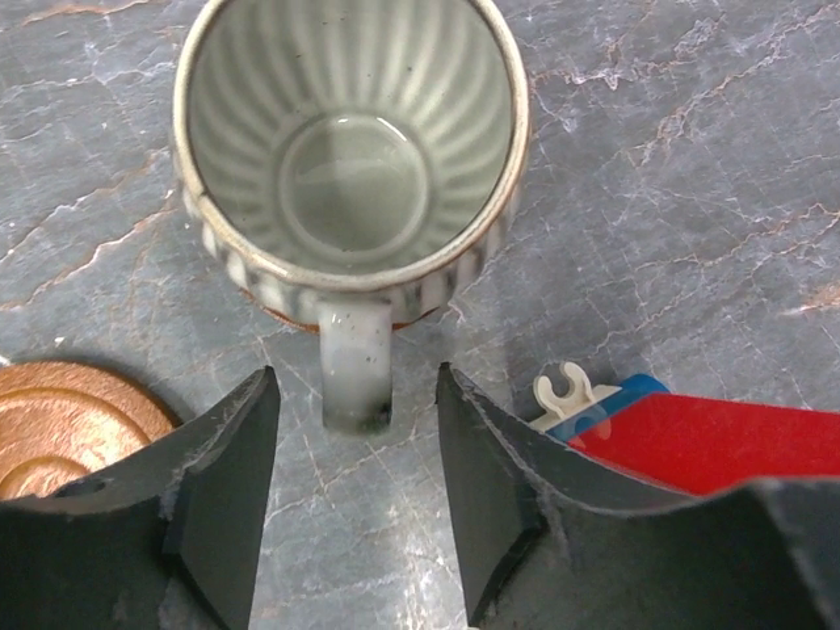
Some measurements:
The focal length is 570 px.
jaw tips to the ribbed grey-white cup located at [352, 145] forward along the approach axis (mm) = 97
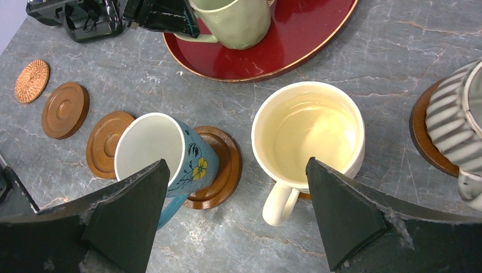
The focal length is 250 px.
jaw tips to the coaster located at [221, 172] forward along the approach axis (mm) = 81
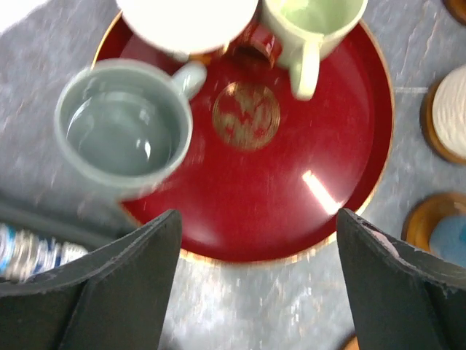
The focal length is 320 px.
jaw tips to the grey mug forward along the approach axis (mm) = 132
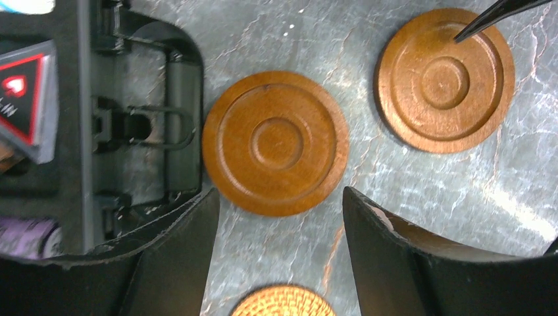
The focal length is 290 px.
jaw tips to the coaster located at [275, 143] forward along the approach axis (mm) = 67
